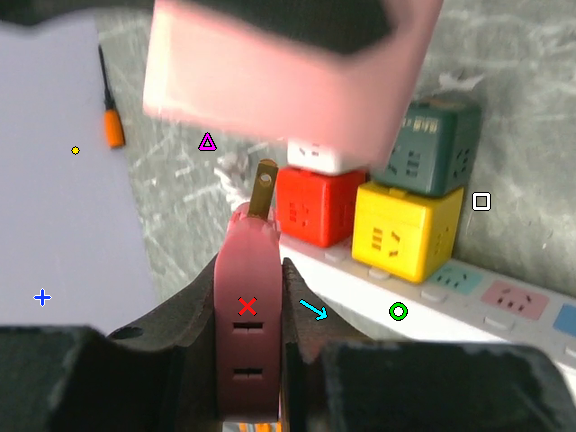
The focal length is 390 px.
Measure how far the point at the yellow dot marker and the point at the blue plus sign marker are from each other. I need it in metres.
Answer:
about 0.244 meters
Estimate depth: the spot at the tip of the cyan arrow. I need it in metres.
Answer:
about 0.088 meters
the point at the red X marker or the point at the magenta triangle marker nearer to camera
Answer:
the point at the red X marker
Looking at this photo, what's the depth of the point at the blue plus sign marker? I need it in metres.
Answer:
about 0.586 meters
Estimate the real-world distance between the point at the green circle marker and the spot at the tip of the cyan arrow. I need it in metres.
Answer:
about 0.200 meters
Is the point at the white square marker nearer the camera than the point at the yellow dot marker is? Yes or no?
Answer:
yes
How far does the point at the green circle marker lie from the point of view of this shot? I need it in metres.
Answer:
about 0.271 meters
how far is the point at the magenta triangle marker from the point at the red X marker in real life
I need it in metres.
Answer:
about 0.445 meters
